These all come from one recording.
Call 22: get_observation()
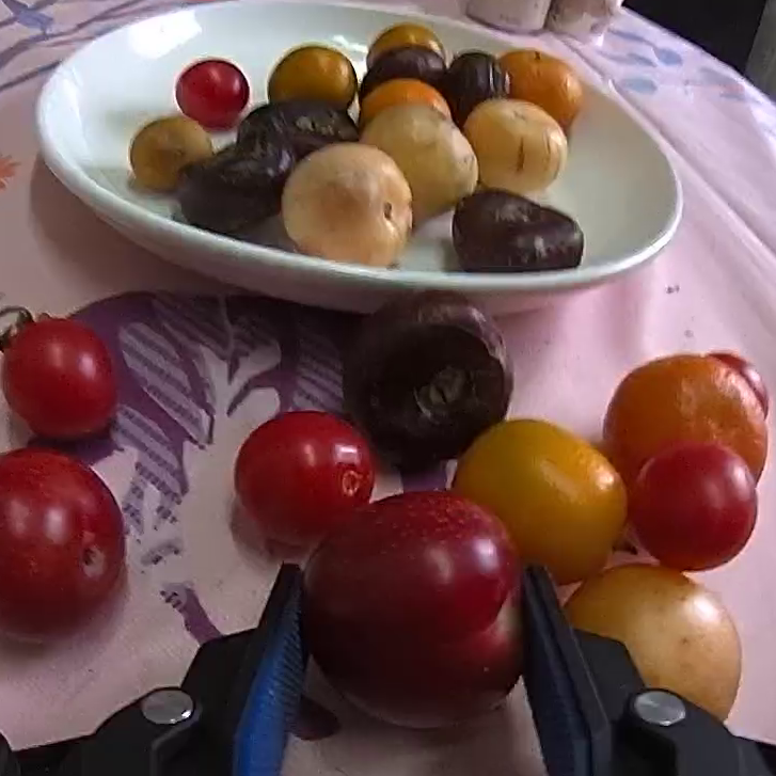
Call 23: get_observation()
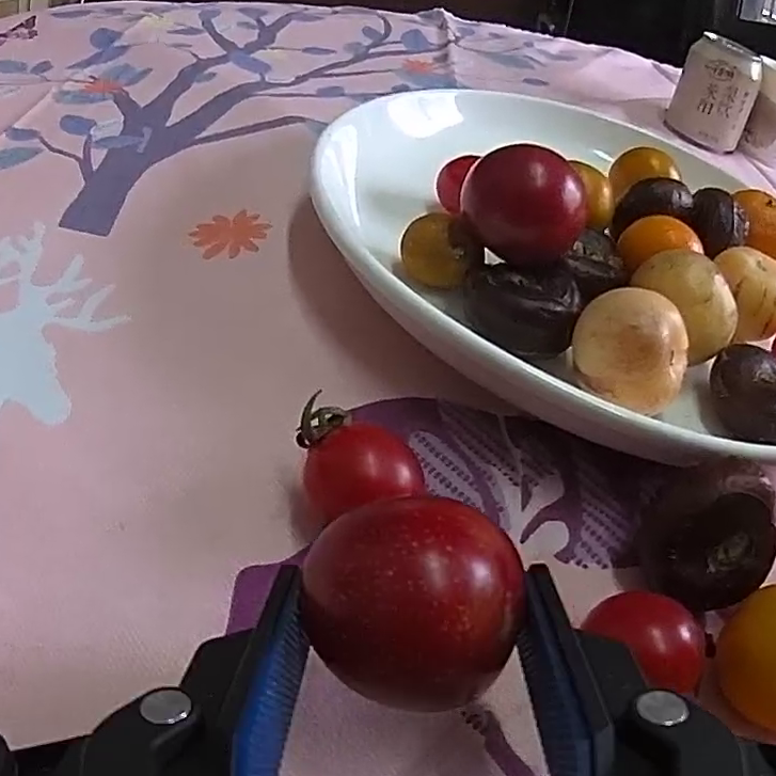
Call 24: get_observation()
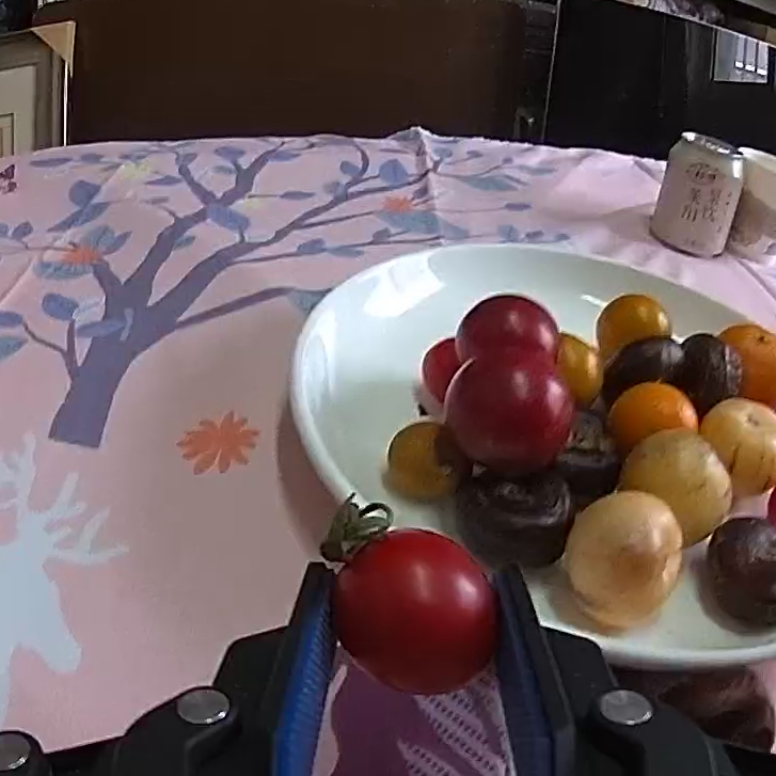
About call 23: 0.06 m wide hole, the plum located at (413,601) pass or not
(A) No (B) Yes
(B) Yes
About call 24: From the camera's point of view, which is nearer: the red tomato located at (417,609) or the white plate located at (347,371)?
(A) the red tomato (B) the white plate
(A) the red tomato
